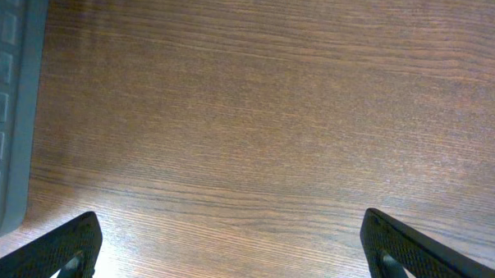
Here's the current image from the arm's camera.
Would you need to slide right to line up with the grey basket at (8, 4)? No
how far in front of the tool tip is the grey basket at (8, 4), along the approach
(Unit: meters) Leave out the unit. 0.196
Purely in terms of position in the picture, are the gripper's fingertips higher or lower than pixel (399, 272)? Higher
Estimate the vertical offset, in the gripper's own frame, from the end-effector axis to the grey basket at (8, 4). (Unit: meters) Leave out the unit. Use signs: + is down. -0.070
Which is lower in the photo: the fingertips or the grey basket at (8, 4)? The fingertips
